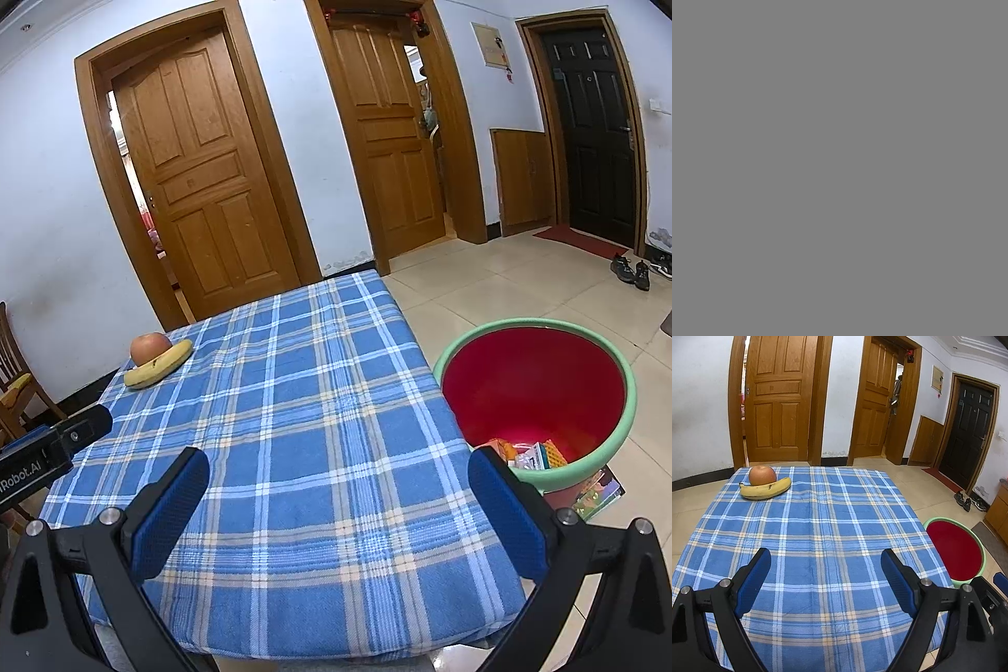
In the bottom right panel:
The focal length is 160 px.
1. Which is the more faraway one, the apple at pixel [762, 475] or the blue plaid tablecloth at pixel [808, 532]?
the apple
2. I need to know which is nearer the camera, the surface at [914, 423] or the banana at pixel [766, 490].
the banana at pixel [766, 490]
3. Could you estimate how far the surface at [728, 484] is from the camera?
39.7 centimetres
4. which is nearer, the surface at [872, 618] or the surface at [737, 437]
the surface at [872, 618]
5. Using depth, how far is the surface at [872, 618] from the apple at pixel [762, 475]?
38.6 centimetres
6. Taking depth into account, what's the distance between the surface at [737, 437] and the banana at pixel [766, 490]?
138.8 centimetres
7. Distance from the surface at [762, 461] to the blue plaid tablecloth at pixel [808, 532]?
185.0 centimetres
